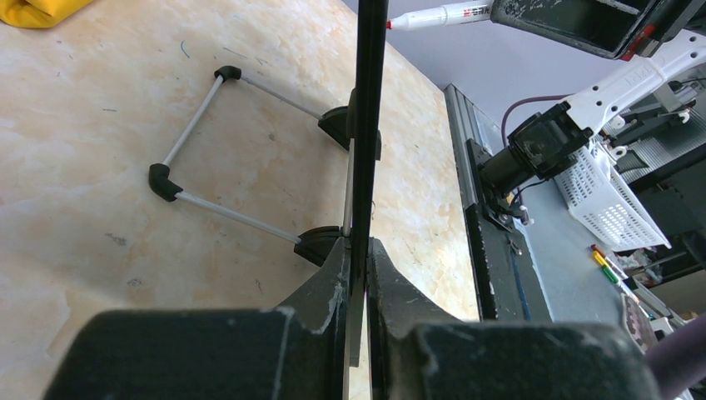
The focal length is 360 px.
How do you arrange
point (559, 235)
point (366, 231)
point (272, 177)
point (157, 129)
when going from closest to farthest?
point (366, 231), point (157, 129), point (272, 177), point (559, 235)

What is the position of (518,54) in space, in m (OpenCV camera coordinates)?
(0.329, -0.300, 0.739)

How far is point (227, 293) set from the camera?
8.29 inches

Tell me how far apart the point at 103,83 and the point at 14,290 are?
0.470ft

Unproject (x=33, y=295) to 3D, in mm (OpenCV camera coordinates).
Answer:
(-141, 41, 154)

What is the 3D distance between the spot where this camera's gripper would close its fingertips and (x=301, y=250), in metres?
0.12

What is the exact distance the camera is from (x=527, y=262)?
0.51 metres

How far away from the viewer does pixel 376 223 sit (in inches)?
13.43

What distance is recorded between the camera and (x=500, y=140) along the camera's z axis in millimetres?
804

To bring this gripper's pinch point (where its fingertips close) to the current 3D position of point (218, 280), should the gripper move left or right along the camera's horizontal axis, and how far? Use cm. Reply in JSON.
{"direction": "left", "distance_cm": 8.3}

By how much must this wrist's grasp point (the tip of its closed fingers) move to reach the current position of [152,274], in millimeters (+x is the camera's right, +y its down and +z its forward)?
(-110, 20, 40)

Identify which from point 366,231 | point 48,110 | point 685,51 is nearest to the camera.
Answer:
point 366,231

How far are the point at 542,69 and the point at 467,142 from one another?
11.82 inches

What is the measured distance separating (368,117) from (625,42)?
0.627 feet

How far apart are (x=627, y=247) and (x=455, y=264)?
760 millimetres

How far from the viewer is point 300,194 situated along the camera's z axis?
0.978 ft

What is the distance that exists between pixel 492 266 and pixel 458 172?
0.17m

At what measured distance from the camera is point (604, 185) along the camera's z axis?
78.9 cm

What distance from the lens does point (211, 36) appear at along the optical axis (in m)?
0.34

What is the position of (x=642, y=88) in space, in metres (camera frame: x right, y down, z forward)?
(0.362, -0.142, 0.454)

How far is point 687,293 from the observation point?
3219 millimetres

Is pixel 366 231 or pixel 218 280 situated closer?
pixel 366 231

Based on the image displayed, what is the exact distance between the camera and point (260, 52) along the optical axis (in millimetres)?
376

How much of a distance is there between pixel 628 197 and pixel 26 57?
47.47 inches

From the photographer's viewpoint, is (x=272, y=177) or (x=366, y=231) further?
(x=272, y=177)

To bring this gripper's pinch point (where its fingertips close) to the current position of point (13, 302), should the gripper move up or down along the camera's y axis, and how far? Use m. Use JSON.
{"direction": "down", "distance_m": 0.023}

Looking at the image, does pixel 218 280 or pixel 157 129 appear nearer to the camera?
pixel 218 280
